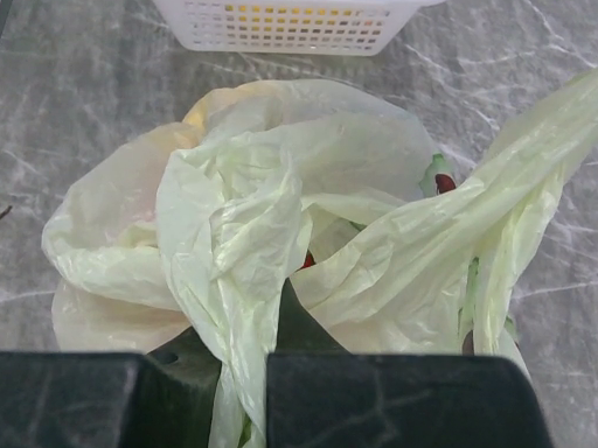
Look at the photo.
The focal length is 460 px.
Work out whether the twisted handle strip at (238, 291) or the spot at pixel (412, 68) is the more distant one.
The spot at pixel (412, 68)
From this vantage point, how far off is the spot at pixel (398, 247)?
6.0 inches
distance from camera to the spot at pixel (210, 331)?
3.5 inches
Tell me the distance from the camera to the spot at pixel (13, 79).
15.7 inches
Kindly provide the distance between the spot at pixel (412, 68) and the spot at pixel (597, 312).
10.5 inches
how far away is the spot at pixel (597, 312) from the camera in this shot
14.6 inches
